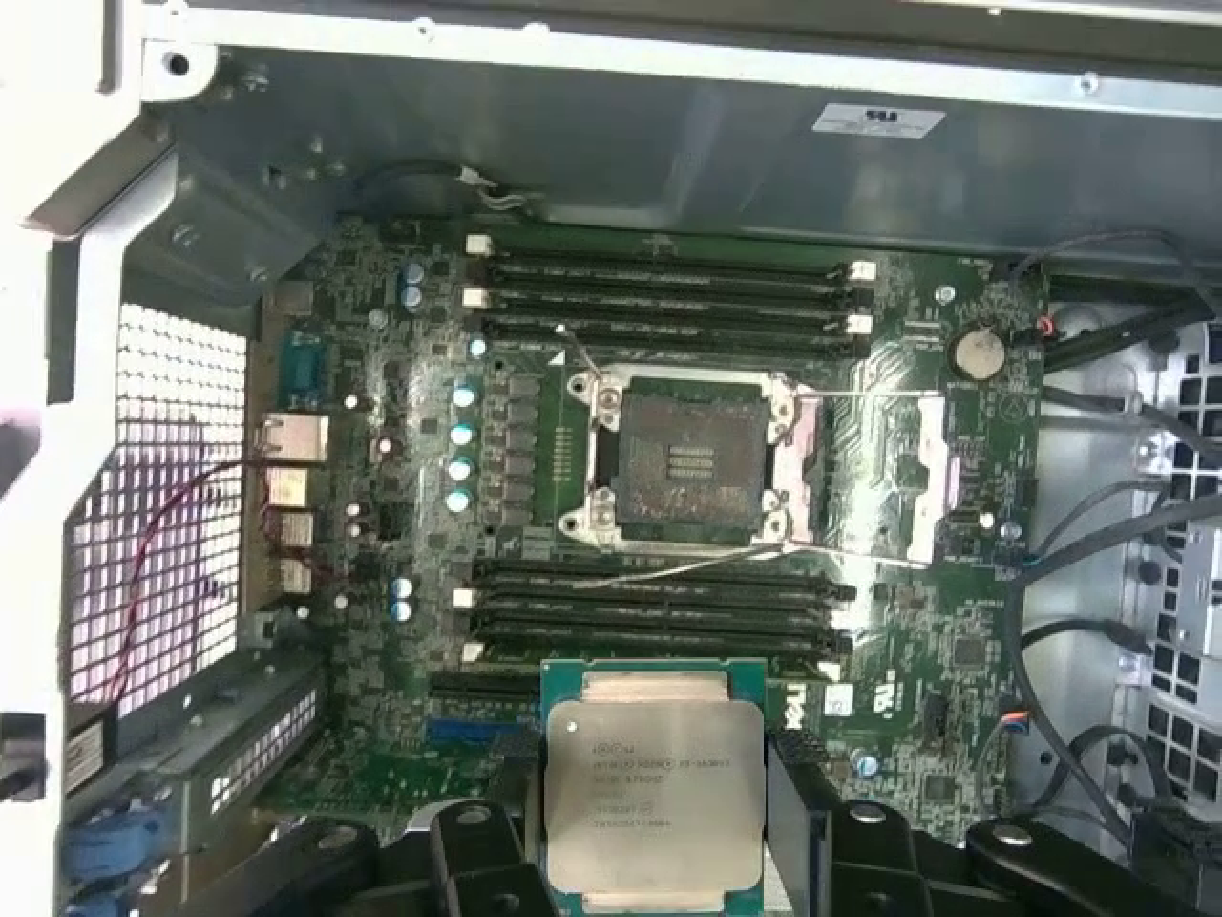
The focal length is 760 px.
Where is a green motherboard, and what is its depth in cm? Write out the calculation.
Position in the image: (787, 428)
Opposite edges: (318, 522), (1024, 538)
Span in pixels = sqrt((1024 - 318)**2 + (538 - 522)**2) = 706 px
Physical span ~ 29.0 cm
Depth = focal length * physical span / span in pixels = 760 * 29.0 / 706 = 31.2 cm
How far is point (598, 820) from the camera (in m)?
0.14
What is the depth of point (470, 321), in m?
0.29
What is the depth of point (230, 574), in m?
0.26
